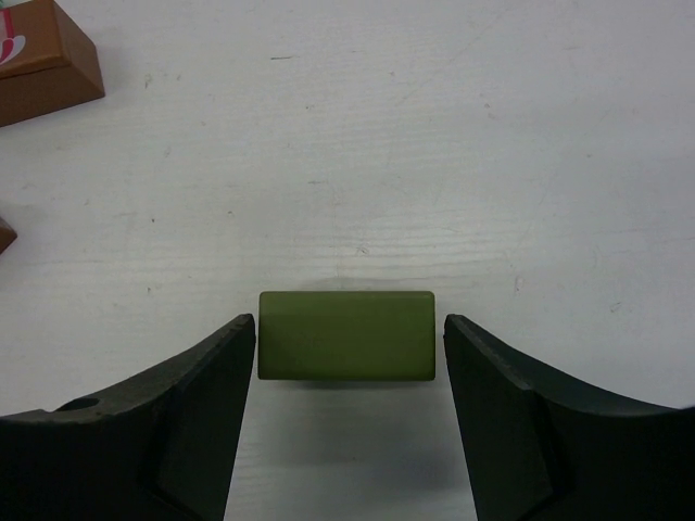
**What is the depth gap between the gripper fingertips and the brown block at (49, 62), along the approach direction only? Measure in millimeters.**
Approx. 87 mm.

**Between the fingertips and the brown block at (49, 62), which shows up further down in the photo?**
The fingertips.

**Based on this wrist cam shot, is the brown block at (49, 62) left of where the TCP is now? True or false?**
True.

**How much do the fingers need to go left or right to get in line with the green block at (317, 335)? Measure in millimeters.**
Left 11 mm.

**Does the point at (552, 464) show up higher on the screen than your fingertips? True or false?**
False.

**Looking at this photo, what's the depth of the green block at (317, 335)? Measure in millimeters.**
Approx. 143 mm.

